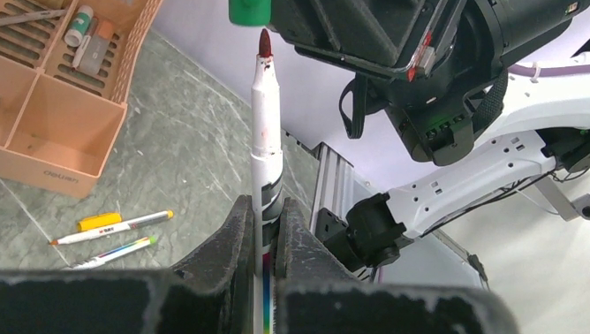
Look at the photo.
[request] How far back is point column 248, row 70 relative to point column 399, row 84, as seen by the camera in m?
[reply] around 0.511 meters
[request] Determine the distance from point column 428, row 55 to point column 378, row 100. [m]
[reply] around 0.123 meters
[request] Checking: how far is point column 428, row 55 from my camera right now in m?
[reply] around 0.148 meters
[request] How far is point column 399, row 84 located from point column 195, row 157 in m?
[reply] around 0.380 meters
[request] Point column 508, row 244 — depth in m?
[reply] around 1.158 meters
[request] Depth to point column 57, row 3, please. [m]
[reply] around 0.518 meters
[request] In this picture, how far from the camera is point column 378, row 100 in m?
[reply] around 0.271 meters
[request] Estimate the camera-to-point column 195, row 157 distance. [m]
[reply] around 0.551 meters
